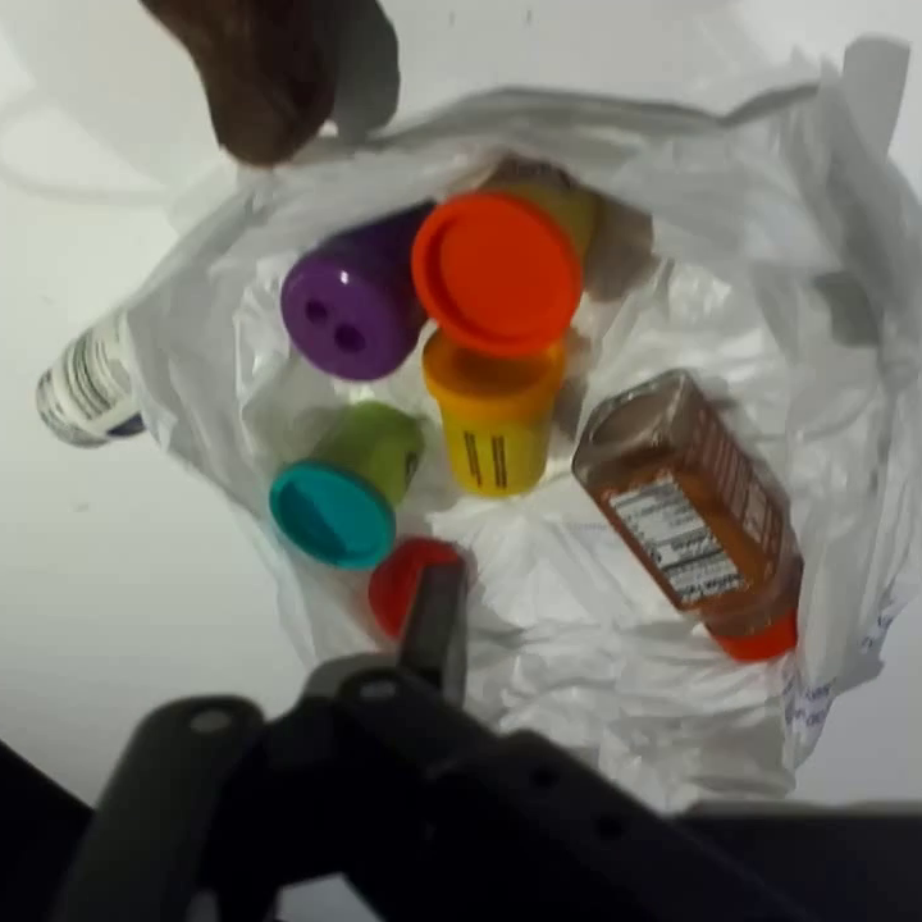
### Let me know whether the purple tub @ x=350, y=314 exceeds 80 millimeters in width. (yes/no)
no

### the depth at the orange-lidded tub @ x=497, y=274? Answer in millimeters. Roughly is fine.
about 278 millimeters

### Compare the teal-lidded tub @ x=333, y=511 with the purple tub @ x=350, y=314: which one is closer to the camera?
the purple tub

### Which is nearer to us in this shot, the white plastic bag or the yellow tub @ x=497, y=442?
the white plastic bag

